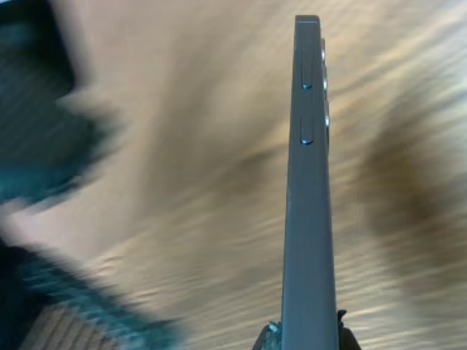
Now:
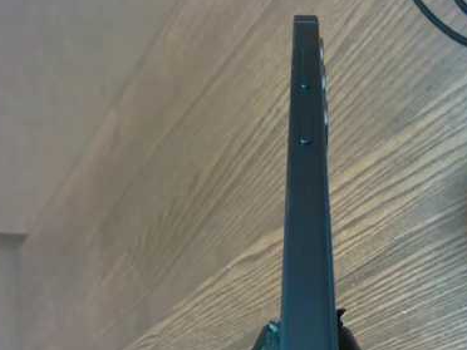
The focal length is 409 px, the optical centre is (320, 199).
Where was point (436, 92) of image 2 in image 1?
out of view
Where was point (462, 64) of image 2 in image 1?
out of view
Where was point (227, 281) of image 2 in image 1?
[217, 193]
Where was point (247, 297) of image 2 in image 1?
[247, 219]
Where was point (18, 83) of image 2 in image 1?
out of view
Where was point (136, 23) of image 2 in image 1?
out of view
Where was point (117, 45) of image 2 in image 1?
out of view
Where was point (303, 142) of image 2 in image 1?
on the gripper
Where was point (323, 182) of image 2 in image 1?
on the gripper
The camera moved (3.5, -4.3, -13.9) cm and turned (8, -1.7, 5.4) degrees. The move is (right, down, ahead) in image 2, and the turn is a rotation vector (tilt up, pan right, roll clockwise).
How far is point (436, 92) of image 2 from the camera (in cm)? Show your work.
In image 1: out of view, so can't triangulate
Estimated depth ~ 28.4 cm
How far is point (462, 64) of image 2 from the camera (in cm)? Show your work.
In image 1: out of view, so can't triangulate
Estimated depth ~ 27.4 cm
